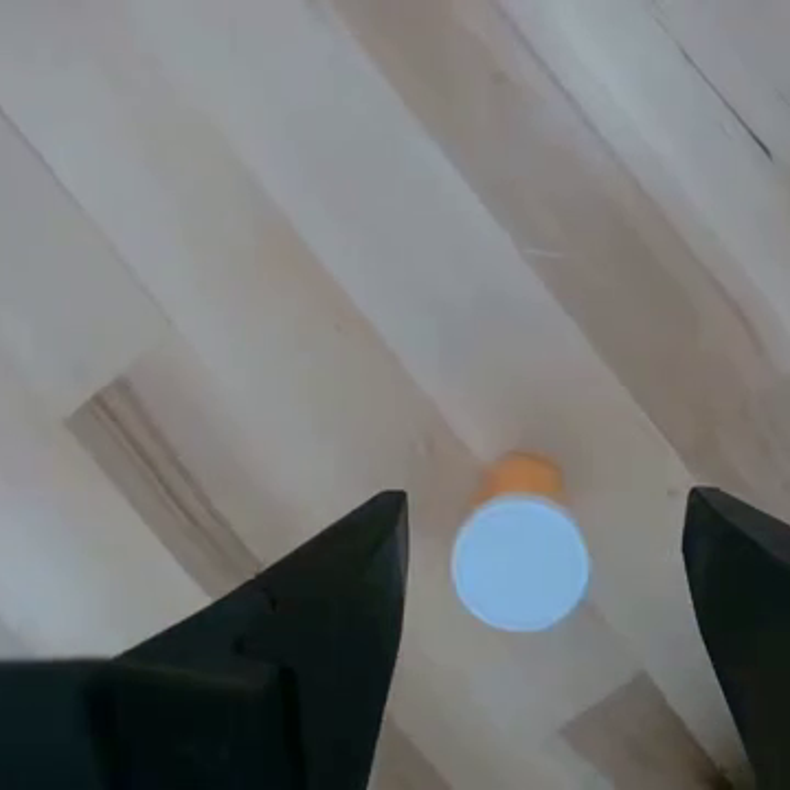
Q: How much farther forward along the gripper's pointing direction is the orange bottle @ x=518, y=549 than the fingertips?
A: 2.1 centimeters
